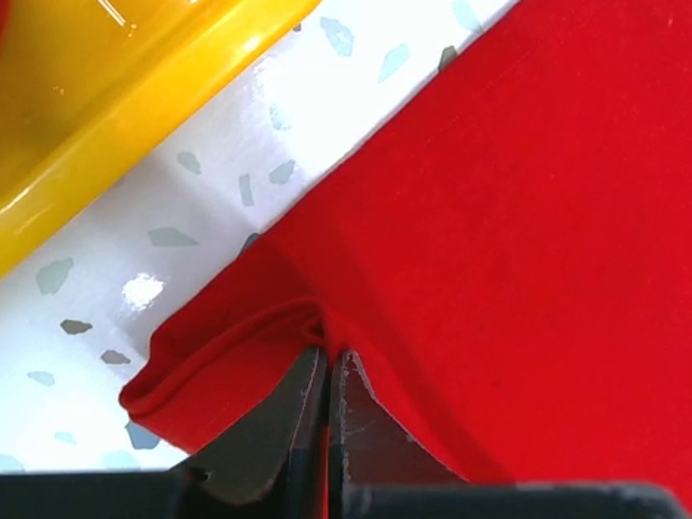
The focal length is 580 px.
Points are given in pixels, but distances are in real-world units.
Query: How much is the distance from the spot at pixel [452, 114] to the spot at pixel [217, 224]?
Result: Looks like 87 millimetres.
Query: Let me know the depth of the spot at pixel [669, 205].
Result: Roughly 234 millimetres.
Query: The spot at pixel [506, 425] is how far from the camera?
Result: It's about 249 millimetres away.
Query: How far is the spot at pixel [624, 394] from me, looking through this camera?
Result: Depth: 262 millimetres.
Query: The spot at pixel [452, 114] — depth?
Result: Depth: 195 millimetres.
Query: Quick one: depth of the spot at pixel [217, 224]?
Result: About 187 millimetres.
